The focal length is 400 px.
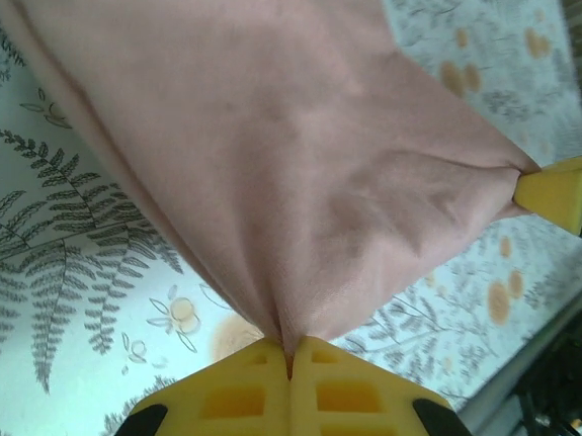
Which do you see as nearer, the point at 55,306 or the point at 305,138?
the point at 55,306

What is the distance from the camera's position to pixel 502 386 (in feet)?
1.14

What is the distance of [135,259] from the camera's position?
17.0 centimetres

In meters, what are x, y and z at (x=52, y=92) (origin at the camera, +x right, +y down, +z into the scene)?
(-0.095, -0.050, 0.152)

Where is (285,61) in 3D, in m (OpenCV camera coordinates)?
(-0.003, -0.085, 0.212)

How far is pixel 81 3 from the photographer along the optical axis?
0.510ft

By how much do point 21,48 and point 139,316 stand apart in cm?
11.7

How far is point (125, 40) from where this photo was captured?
0.539 ft

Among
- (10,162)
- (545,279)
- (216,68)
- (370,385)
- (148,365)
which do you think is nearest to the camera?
(370,385)

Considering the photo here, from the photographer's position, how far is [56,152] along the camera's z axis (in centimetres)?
15.5

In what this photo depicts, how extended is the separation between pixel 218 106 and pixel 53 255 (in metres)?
0.10

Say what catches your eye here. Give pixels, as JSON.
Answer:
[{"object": "cloth", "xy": [288, 162]}]

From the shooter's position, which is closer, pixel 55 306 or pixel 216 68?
pixel 55 306

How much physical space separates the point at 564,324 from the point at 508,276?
13.2 centimetres

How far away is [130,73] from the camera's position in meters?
0.16

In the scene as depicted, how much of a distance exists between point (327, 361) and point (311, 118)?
0.488 ft

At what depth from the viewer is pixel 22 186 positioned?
0.483 feet

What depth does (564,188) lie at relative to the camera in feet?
0.65
